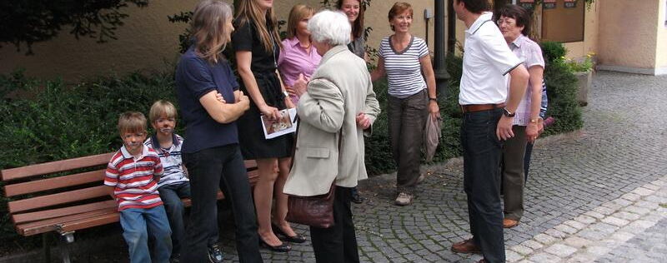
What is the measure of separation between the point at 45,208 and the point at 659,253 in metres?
4.11

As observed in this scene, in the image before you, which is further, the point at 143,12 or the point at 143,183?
the point at 143,12

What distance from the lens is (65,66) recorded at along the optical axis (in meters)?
7.11

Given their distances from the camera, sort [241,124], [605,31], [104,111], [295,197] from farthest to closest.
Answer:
[605,31] → [104,111] → [241,124] → [295,197]

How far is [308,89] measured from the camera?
323 centimetres

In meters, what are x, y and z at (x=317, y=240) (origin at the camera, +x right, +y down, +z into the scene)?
(-0.09, 0.59, 3.46)

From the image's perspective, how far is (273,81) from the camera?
13.7ft

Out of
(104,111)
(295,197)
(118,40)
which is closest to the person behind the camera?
(295,197)

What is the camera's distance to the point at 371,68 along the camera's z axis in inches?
314

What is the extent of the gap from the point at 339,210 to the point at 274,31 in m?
1.39

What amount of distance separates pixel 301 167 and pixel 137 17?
490 cm

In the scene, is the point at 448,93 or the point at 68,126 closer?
the point at 68,126

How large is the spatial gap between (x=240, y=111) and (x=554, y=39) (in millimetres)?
12334

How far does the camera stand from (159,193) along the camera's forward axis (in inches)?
161

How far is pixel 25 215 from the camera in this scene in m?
3.81

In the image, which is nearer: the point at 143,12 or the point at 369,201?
the point at 369,201

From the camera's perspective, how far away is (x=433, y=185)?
5992mm

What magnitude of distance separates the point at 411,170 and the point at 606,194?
184 cm

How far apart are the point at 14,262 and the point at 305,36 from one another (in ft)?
7.86

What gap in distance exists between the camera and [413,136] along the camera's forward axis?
5.31 metres

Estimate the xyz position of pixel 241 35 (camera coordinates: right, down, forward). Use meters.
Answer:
(-0.56, -0.58, 3.84)

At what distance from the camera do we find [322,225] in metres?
3.30

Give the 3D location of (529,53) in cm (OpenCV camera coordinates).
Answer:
(139, -55, 450)
